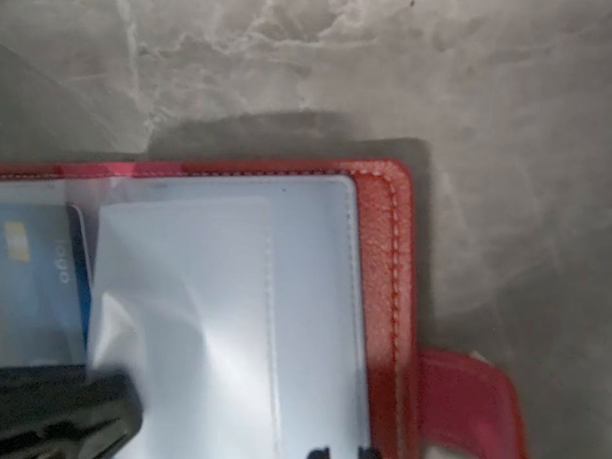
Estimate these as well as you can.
the red leather-look card holder at <383, 262> distance from lens: 9.6 centimetres.
sensor-to-frosted plastic sleeve at <201, 318> distance: 11.5 centimetres.
the point at <114, 426> depth value: 12.1 centimetres.
the point at <108, 438> camera depth: 12.2 centimetres.
